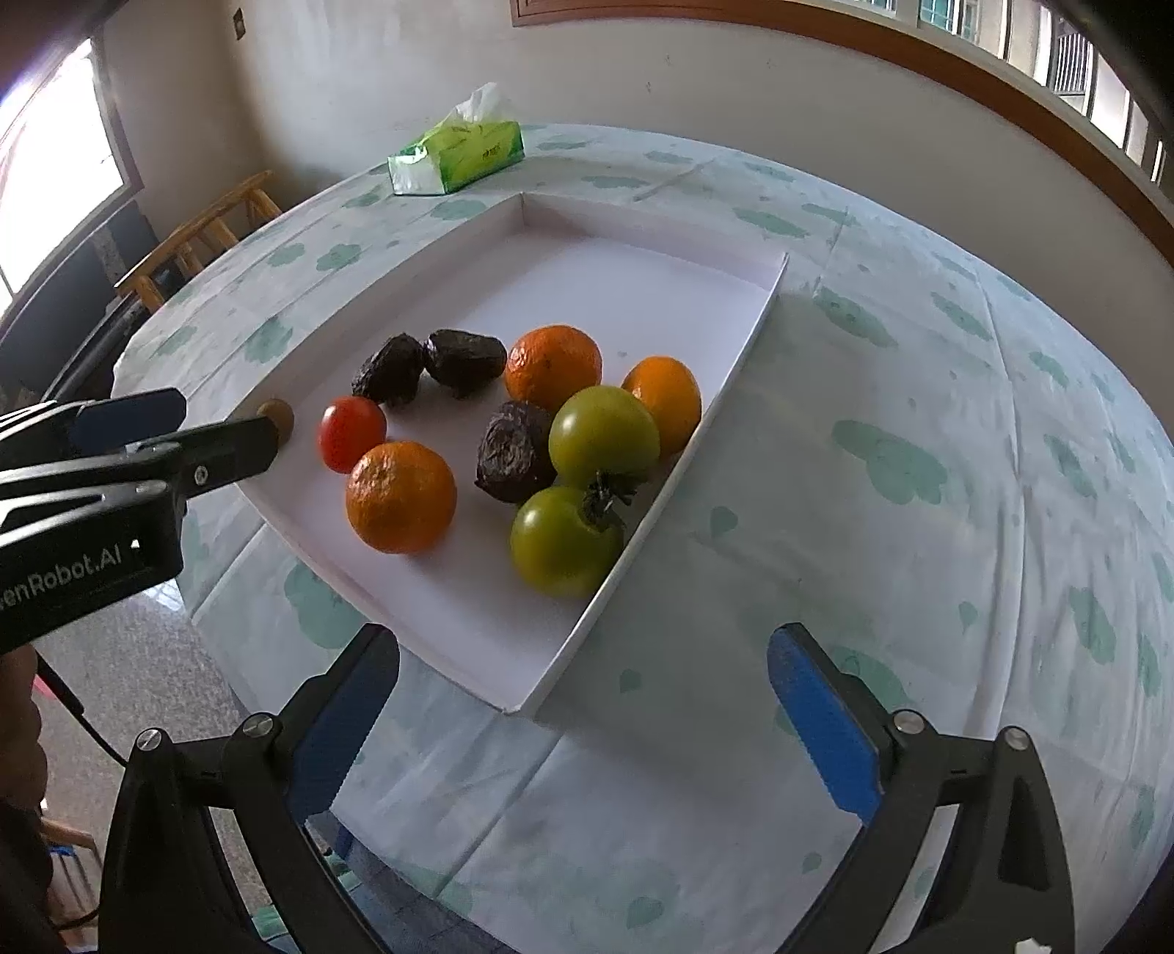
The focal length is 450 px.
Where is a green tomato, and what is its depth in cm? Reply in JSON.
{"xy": [601, 428], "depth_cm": 13.7}
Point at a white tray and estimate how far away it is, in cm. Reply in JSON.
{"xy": [646, 282], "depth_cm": 25.7}
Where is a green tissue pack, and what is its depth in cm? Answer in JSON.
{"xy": [470, 144], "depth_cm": 36.1}
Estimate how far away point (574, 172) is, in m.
0.39
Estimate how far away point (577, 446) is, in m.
0.14
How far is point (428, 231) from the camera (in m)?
0.33
